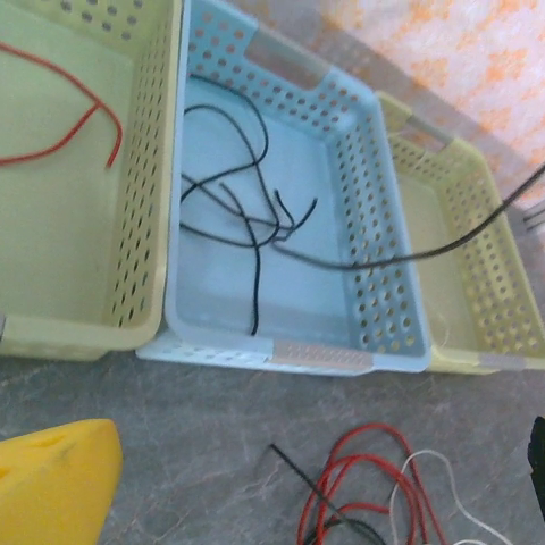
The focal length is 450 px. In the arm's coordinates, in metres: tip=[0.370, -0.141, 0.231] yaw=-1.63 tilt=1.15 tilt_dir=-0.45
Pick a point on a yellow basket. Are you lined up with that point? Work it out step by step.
Yellow basket: at (64, 237)
Spot straight below the gripper: (67, 503)
Error right in the picture ≈ -0.045 m
Error up in the picture ≈ 0.153 m
Picture right, in the arm's axes = (cos(yaw), sin(yaw)) = (cos(-1.63), sin(-1.63)) = (-0.059, -0.998)
Picture up, in the arm's axes = (-sin(yaw), cos(yaw)) = (0.998, -0.059)
Move = error right * picture right + error up * picture up = -0.045 * (-0.059, -0.998) + 0.153 * (0.998, -0.059) = (0.155, 0.036) m
Goal = tip + move = (0.370, -0.141) + (0.155, 0.036) = (0.525, -0.105) m
Length of the move = sqrt(0.155^2 + 0.036^2) = 0.159 m
Lined up (within 0.02 m)? 0.159 >= 0.02, so no
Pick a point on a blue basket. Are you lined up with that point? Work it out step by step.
Blue basket: at (328, 323)
Spot straight below the gripper: (67, 503)
Error right in the picture ≈ 0.175 m
Error up in the picture ≈ 0.156 m
Picture right, in the arm's axes = (cos(yaw), sin(yaw)) = (cos(-1.63), sin(-1.63)) = (-0.059, -0.998)
Picture up, in the arm's axes = (-sin(yaw), cos(yaw)) = (0.998, -0.059)
Move = error right * picture right + error up * picture up = 0.175 * (-0.059, -0.998) + 0.156 * (0.998, -0.059) = (0.145, -0.184) m
Goal = tip + move = (0.370, -0.141) + (0.145, -0.184) = (0.515, -0.325) m
Length of the move = sqrt(0.145^2 + (-0.184)^2) = 0.234 m
Lined up (within 0.02 m)? 0.234 >= 0.02, so no
